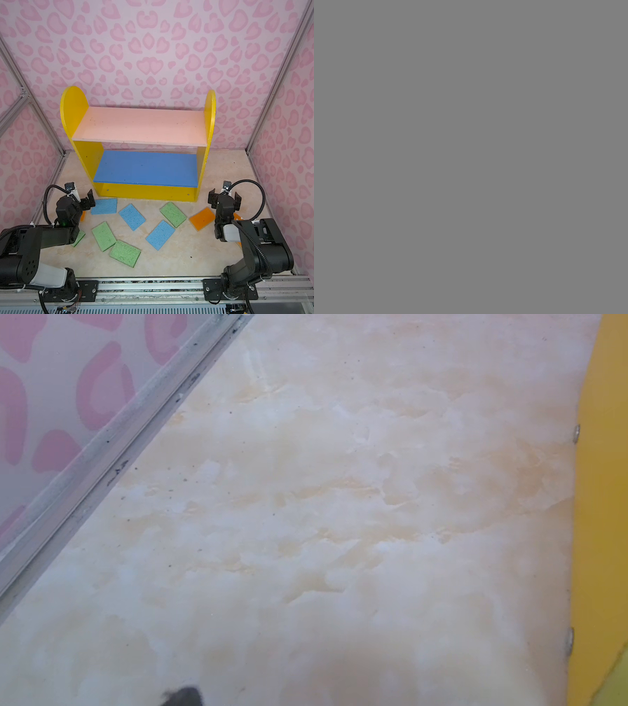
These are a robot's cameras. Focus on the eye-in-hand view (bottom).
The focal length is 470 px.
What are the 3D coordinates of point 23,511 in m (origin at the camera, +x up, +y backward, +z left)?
(0.003, -0.362, 0.180)

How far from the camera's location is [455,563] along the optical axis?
0.228 meters

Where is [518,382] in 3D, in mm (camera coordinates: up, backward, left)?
(84, -302, -144)

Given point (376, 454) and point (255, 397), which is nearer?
point (376, 454)

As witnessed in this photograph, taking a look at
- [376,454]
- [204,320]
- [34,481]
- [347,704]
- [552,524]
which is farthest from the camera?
[204,320]

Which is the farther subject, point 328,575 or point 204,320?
point 204,320

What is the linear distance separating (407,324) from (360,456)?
0.147m

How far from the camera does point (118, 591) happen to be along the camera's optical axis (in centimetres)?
25.9

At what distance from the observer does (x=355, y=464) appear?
0.282 m

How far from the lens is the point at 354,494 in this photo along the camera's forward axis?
26.8 centimetres

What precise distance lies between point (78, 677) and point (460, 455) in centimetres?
20.6

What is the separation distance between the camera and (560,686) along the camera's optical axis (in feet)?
0.603

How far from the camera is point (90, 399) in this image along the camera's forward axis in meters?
0.389

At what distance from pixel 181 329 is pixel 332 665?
0.347 m

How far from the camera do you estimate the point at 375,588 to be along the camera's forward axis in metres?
0.230

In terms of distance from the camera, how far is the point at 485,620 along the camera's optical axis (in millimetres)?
207

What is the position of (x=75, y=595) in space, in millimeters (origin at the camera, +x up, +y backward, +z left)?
(-35, -262, 106)

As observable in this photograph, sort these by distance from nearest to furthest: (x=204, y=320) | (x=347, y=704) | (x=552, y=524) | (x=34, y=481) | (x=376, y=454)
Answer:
(x=347, y=704)
(x=552, y=524)
(x=376, y=454)
(x=34, y=481)
(x=204, y=320)

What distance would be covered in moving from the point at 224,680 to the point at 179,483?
4.67 inches

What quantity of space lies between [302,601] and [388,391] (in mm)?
154

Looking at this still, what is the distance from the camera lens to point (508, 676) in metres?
0.191

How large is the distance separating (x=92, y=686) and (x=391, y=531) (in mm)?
140

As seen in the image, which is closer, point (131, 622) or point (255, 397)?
point (131, 622)
